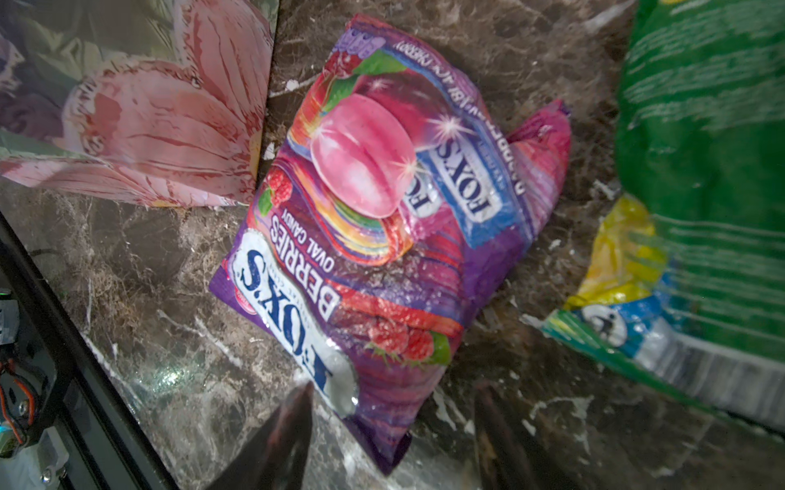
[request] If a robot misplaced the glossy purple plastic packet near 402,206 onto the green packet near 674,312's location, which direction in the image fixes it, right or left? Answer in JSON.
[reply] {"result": "left"}
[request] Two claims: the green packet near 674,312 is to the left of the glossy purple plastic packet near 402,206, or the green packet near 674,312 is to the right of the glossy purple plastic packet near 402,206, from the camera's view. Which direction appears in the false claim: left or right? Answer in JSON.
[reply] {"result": "left"}
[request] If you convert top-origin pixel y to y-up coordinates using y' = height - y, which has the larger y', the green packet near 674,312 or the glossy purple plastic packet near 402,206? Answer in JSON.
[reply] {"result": "the glossy purple plastic packet"}
